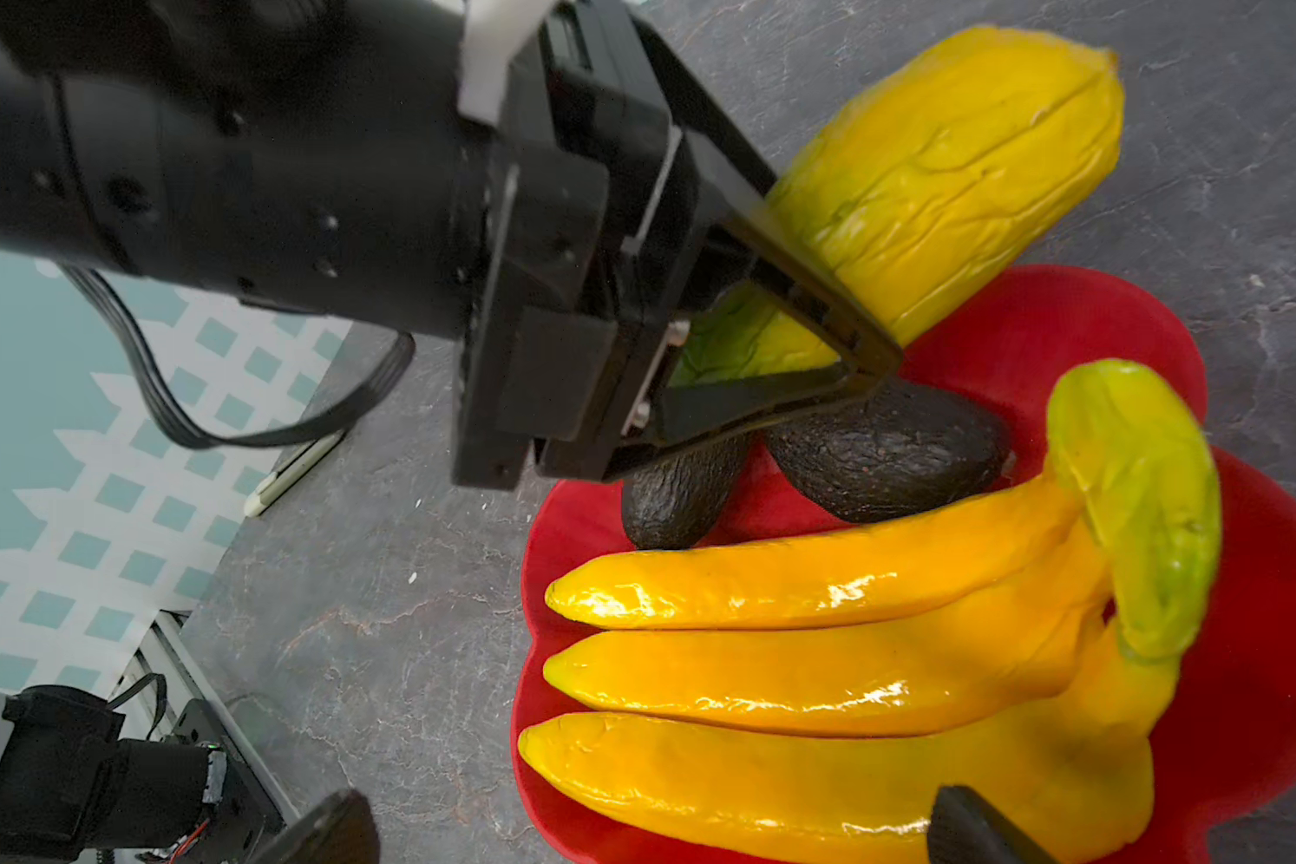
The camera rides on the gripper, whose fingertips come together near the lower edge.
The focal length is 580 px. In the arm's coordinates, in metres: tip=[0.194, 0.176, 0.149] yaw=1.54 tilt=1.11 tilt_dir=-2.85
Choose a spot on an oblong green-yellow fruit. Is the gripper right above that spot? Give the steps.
Oblong green-yellow fruit: at (952, 172)
Spot straight below the gripper: (824, 848)
Gap right in the image ~ 0.075 m
Gap up in the image ~ 0.114 m
Image right, in the arm's axes = (cos(yaw), sin(yaw)) = (cos(1.54), sin(1.54)) = (0.031, 1.000)
Image up, in the arm's axes = (-sin(yaw), cos(yaw)) = (-1.000, 0.031)
Move = gap right * image right + gap up * image up = 0.075 * (0.031, 1.000) + 0.114 * (-1.000, 0.031) = (-0.112, 0.079) m
New position = tip + move = (0.194, 0.176) + (-0.112, 0.079) = (0.082, 0.255) m
Length of the move = sqrt((-0.112)**2 + 0.079**2) = 0.137 m
Lined up (within 0.02 m)? 0.137 >= 0.02, so no
